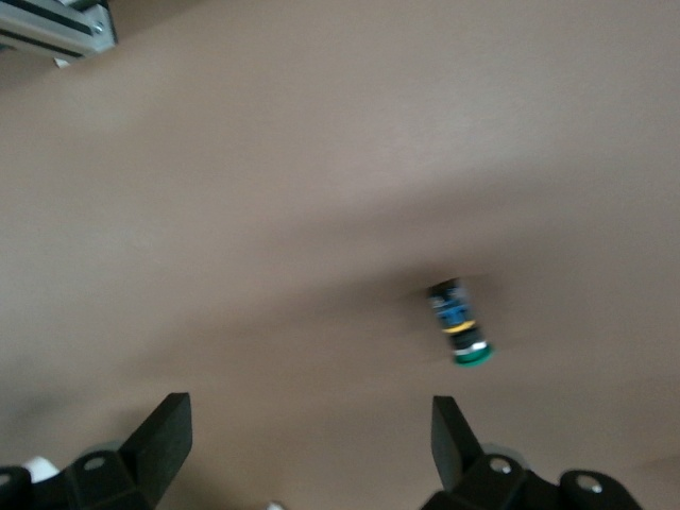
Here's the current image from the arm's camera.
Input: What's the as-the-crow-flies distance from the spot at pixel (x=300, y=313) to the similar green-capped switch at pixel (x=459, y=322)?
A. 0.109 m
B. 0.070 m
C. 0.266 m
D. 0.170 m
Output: D. 0.170 m
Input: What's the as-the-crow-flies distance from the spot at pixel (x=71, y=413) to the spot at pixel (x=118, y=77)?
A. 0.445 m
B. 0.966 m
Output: A. 0.445 m
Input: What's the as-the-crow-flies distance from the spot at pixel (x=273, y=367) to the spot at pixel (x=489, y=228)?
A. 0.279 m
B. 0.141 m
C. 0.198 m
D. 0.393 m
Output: A. 0.279 m
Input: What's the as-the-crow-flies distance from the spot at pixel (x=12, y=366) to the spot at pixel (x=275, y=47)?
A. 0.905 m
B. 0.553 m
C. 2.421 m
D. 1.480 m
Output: B. 0.553 m
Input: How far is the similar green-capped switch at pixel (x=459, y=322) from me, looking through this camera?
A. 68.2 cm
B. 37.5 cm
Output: B. 37.5 cm
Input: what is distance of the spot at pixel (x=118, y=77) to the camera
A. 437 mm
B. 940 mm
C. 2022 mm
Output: A. 437 mm
